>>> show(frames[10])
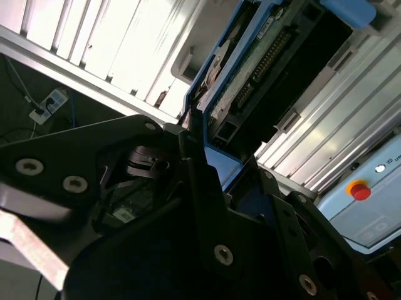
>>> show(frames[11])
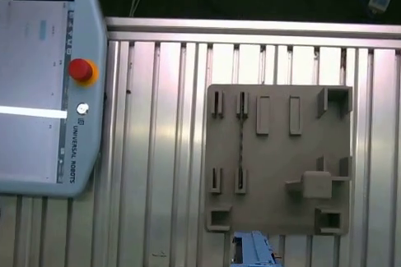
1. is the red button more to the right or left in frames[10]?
right
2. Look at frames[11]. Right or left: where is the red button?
left
